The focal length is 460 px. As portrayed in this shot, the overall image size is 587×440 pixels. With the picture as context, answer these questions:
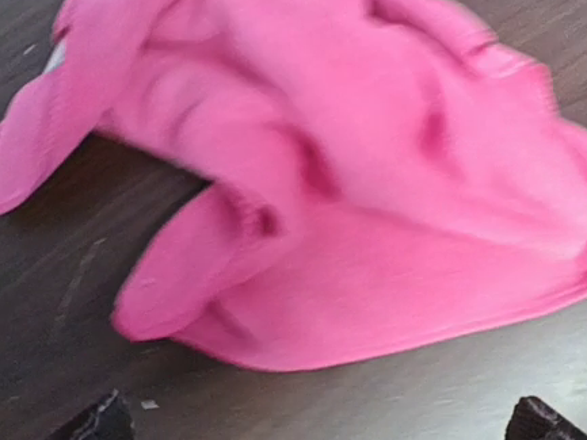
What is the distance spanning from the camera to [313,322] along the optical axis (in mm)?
188

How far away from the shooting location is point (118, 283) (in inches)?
7.64

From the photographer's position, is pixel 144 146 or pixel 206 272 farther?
pixel 144 146

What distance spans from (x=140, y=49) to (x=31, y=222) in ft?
0.325

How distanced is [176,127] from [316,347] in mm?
106

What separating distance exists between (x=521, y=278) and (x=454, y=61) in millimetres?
102

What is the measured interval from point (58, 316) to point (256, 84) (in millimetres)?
138

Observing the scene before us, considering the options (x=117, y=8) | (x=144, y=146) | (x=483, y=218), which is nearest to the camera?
(x=117, y=8)

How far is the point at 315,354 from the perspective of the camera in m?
0.185

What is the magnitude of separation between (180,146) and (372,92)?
77 millimetres

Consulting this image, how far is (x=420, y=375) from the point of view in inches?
7.31

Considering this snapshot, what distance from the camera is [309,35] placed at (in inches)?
6.46

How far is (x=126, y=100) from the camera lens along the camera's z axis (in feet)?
0.606

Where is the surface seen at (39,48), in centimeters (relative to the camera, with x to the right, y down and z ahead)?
(-14.6, -9.5, 22.0)

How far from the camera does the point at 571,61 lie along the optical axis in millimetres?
218

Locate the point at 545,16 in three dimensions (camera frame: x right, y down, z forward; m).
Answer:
(0.150, -0.120, 0.224)

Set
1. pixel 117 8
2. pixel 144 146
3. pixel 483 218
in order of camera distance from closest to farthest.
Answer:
1. pixel 117 8
2. pixel 483 218
3. pixel 144 146

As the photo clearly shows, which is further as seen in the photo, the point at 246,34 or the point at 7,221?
the point at 7,221

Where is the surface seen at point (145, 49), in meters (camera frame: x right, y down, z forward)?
(-0.066, -0.075, 0.186)

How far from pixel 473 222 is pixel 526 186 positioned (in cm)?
2.8

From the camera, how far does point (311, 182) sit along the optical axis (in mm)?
186

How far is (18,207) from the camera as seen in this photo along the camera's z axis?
0.659ft
